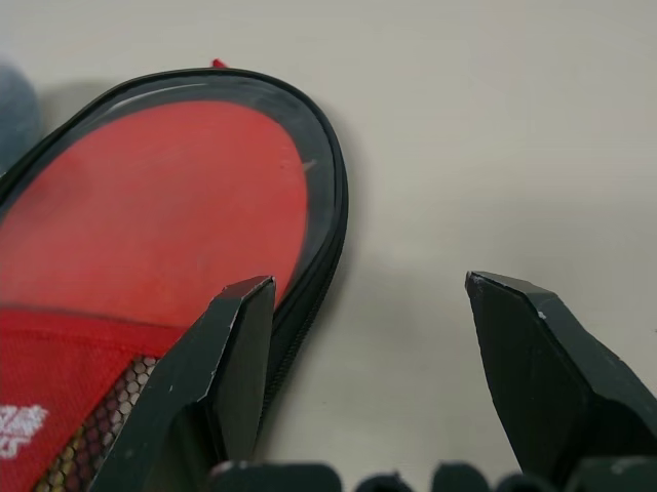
Query: Given 10 centimetres, is point (107, 144) nearer the camera than that?
A. No
B. Yes
Result: A. No
Query: Please estimate how far point (257, 154) lies from point (75, 472).
A. 13 centimetres
B. 23 centimetres
Result: A. 13 centimetres
Query: Checking: how far is point (91, 134) from my camera right now?
A. 31 centimetres
B. 46 centimetres
C. 21 centimetres
D. 68 centimetres
Result: C. 21 centimetres
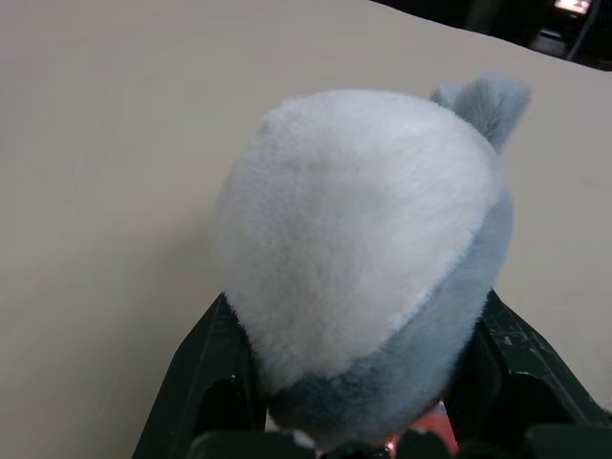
Query: Given 13 centimetres, is point (347, 436) nearer the camera than that?
A. Yes
B. No
Result: A. Yes
Query: Please estimate how far point (491, 168) lies from point (475, 350).
A. 3 centimetres
B. 2 centimetres
Result: A. 3 centimetres
Query: Checking: how far is point (475, 350) from my camera right now?
A. 3 centimetres
B. 2 centimetres
C. 7 centimetres
D. 1 centimetre
Result: C. 7 centimetres
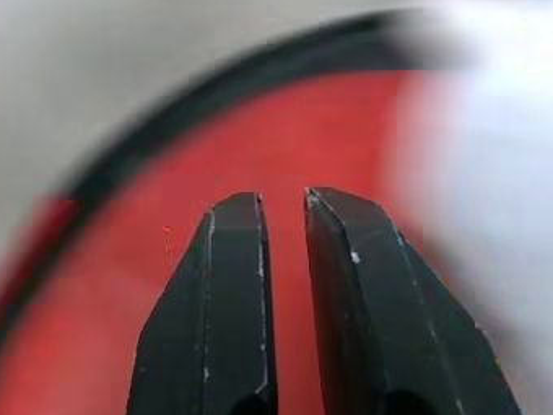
Query: Given 3 centimetres, is point (199, 381) nearer the camera than that?
A. Yes
B. No
Result: B. No
Query: Please estimate how far point (135, 134) lies from point (199, 381).
A. 16 centimetres
B. 26 centimetres
C. 10 centimetres
Result: C. 10 centimetres
Query: Checking: how far is point (135, 134) from my camera right now?
A. 33 centimetres
B. 7 centimetres
C. 15 centimetres
Result: C. 15 centimetres
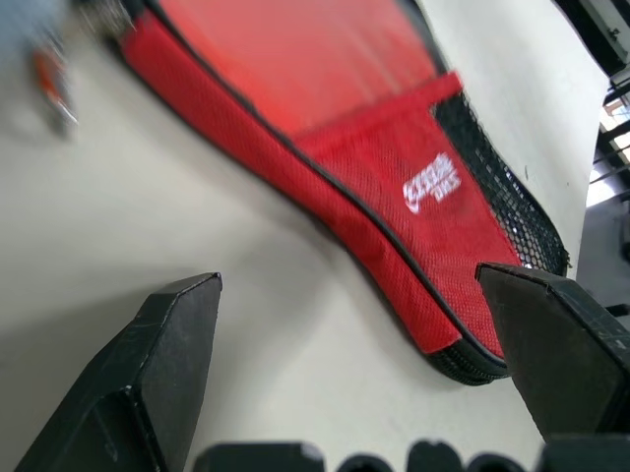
Query: Given 20 centimetres, is point (124, 251) nearer the camera than that?
A. No
B. Yes
Result: B. Yes
Query: Please estimate how far point (242, 348) lies from point (496, 231).
A. 9 centimetres
B. 21 centimetres
C. 14 centimetres
Result: C. 14 centimetres
Query: Checking: how far is point (616, 337) from my camera right now?
A. 6 centimetres
B. 4 centimetres
Result: A. 6 centimetres
